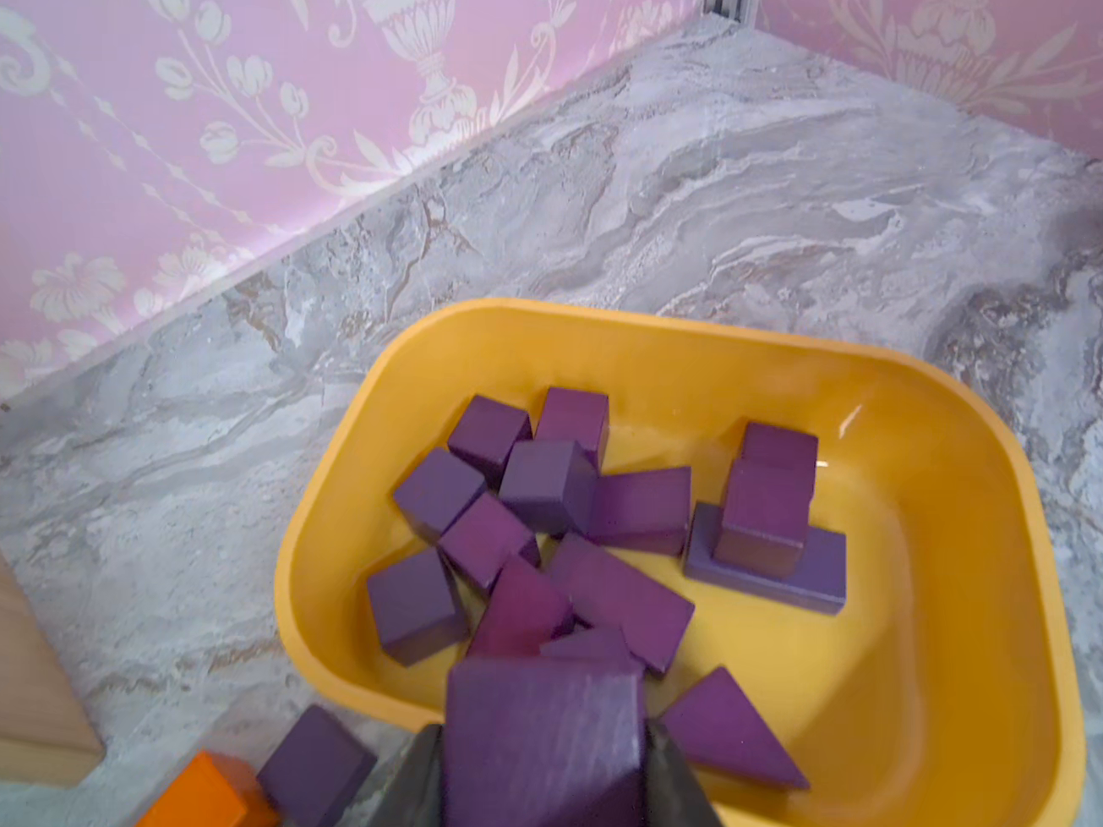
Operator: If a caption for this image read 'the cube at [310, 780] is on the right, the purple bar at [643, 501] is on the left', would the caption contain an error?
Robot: Yes
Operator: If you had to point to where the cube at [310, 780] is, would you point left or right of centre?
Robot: Left
